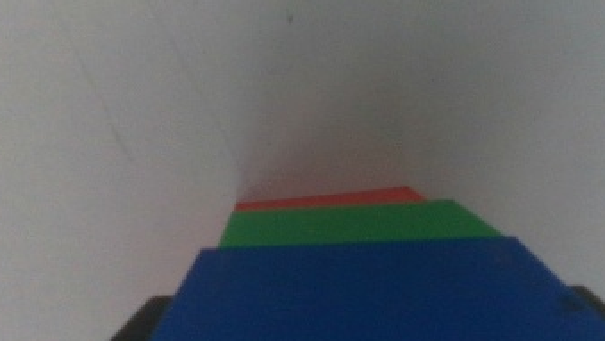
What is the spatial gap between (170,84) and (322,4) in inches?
1.85

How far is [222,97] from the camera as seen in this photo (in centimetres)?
22.2

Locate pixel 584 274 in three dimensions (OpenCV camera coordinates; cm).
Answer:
(8.2, 3.0, 23.4)

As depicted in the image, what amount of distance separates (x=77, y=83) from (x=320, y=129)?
0.217 feet

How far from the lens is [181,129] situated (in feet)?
0.729

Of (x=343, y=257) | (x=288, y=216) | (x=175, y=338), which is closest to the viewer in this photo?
(x=175, y=338)

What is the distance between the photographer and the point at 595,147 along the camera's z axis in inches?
9.08

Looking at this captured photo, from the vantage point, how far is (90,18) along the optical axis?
21.8cm

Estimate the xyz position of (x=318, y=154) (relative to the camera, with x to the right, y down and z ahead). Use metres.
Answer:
(0.004, -0.005, 0.226)

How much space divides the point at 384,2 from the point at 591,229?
89 millimetres

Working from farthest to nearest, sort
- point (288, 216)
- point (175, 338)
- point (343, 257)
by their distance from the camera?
point (288, 216), point (343, 257), point (175, 338)

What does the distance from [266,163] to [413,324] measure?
0.370 ft

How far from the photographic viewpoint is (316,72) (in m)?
0.224

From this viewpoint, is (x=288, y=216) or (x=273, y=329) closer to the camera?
(x=273, y=329)

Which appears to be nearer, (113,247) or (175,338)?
(175,338)

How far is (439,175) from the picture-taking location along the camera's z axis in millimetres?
230

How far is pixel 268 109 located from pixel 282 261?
72 millimetres

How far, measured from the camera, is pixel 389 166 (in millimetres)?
228

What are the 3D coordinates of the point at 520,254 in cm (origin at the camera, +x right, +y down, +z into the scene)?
(4.9, 1.9, 18.0)

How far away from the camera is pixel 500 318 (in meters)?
0.115

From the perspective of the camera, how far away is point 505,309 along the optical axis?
117mm

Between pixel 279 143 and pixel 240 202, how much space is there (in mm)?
20
